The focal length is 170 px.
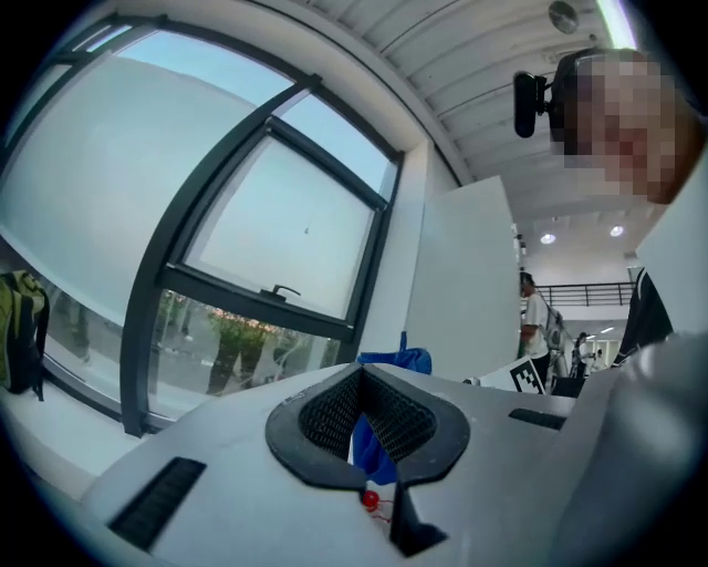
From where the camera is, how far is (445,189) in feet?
3.668

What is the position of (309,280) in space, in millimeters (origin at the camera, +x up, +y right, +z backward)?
(6, -237, -807)

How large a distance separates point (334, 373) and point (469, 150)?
2.050 meters

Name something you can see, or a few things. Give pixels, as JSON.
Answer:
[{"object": "blue cloth", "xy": [397, 362]}]

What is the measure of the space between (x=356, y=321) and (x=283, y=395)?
33.50 inches

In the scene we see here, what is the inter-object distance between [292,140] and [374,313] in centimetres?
101.1

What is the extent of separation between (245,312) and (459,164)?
199.6 centimetres

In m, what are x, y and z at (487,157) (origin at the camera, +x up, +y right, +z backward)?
(1.223, 1.279, -1.165)

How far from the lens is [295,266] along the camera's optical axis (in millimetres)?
766

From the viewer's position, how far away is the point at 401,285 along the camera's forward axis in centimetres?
80.0

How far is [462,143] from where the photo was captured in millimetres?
1157

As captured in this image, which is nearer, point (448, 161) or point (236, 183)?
point (236, 183)

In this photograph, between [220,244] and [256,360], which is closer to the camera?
[220,244]

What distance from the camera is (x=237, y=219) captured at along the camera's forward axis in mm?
603

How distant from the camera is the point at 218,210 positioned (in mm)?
548

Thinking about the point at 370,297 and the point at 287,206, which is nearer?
the point at 287,206

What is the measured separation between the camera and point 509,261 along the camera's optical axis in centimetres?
44.6

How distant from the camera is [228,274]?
1.912ft
